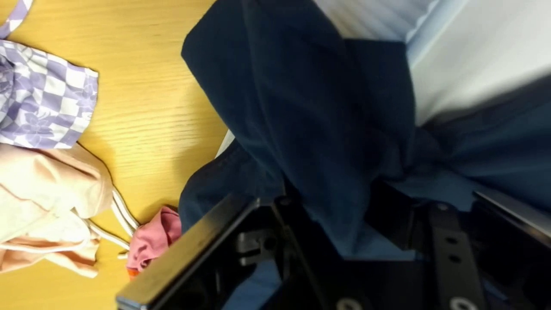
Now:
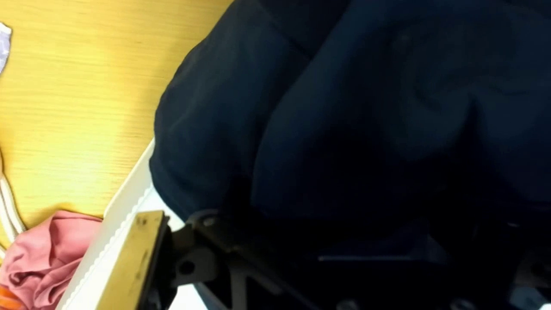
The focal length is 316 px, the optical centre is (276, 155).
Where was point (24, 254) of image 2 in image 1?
[147, 245]
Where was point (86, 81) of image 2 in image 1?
[168, 96]
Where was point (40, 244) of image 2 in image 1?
[158, 236]
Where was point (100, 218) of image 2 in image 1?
hidden
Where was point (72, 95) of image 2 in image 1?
[158, 111]
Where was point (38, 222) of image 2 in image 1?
[148, 218]
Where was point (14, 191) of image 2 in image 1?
[123, 197]
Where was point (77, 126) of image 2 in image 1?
[166, 136]
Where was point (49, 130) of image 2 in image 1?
[143, 144]
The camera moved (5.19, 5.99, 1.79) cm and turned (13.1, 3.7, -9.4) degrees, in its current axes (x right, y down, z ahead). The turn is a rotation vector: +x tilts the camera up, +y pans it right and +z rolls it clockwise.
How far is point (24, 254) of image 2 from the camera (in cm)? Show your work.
Same point in image 1: (147, 245)
Lens distortion: small
Corrected for the turn = (147, 245) rotated by (-13.1, -3.7, 9.4) degrees = (88, 306)
Shift in x = 88 - 24 = 64 px
Pixels from centre = 88 - 276 = -188 px
Depth = (focal length · move right - pixels from centre · move ahead) / shift = (316 · 5.19 - (-188) · 1.79) / 64 = (1640.04 - (-336.52)) / 64 = 1976.56 / 64 = 30.9 cm
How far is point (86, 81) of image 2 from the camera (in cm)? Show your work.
Same point in image 1: (168, 96)
Lens distortion: small
Corrected for the turn = (168, 96) rotated by (-13.1, -3.7, 9.4) degrees = (153, 150)
Shift in y = 150 - 81 = 69 px
Pixels from centre = 150 - 155 = -5 px
Depth = (focal length · move down - pixels from centre · move ahead) / shift = (316 · 5.99 - (-5) · 1.79) / 69 = (1892.84 - (-8.95)) / 69 = 1901.79 / 69 = 27.6 cm
